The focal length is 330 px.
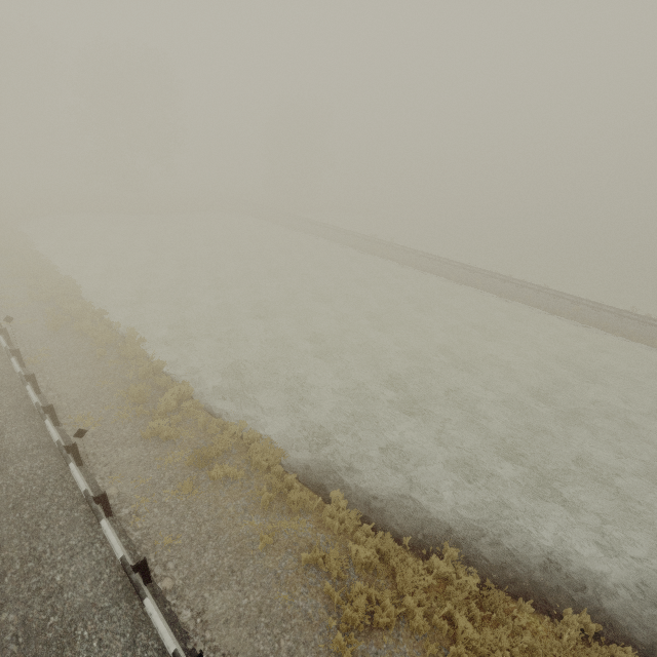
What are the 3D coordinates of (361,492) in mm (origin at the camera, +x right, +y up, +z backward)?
(989, -4856, -9742)

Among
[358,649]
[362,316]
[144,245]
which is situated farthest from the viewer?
[144,245]

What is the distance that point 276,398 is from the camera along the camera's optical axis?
13.2 meters

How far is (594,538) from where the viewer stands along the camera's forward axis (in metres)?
9.50

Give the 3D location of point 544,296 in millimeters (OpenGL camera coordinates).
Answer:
(17925, 2682, -27250)

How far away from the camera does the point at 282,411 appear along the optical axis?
12.6 m

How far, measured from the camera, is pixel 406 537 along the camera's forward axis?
8641mm

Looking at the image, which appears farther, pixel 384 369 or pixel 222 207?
pixel 222 207

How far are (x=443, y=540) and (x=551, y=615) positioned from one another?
253 centimetres

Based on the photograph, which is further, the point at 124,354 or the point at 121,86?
the point at 121,86

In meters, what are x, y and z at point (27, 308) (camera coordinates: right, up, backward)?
(-14.79, 0.98, -16.12)

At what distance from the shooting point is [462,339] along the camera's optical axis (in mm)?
20719

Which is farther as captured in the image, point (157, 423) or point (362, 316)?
point (362, 316)

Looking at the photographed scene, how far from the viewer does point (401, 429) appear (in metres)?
12.6

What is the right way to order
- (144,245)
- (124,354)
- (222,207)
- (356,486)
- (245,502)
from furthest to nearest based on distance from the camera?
(222,207) > (144,245) > (124,354) > (356,486) > (245,502)

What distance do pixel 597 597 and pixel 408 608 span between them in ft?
16.3

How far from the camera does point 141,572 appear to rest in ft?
21.3

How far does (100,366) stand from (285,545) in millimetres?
10079
